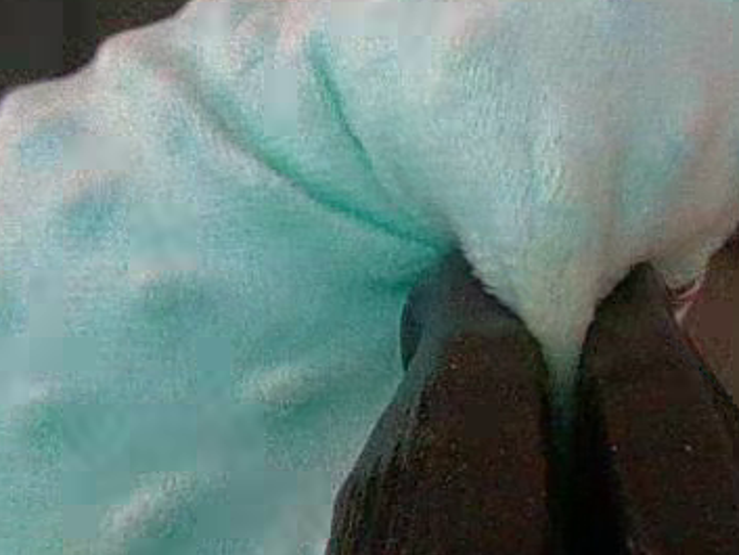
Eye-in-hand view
(1) what depth is the spot at <273, 174> at
Use centimeters. No need to be exact.
Solution: roughly 11 centimetres
(2) Camera distance of the spot at <629, 375> (centimeters)? No need to be exact.
Solution: roughly 7 centimetres
(3) What's the distance to the spot at <509, 279> from the camera position (centimeters)? No need to be exact.
Solution: roughly 8 centimetres
(4) Estimate the distance from the camera to the spot at <248, 424>. Use centimeters. No need to be exact.
Solution: roughly 10 centimetres
(5) How far off is the spot at <122, 193> from whoever took this picture (centimeters)? No need to be exact.
Solution: roughly 11 centimetres
(6) What's the distance to the spot at <618, 40> from the camera position (centimeters)? No need to be exact.
Solution: roughly 9 centimetres
(7) What's the length of the vector from the spot at <122, 193> to the spot at <359, 380> (centimeters)? No need to be exact.
Solution: roughly 4 centimetres
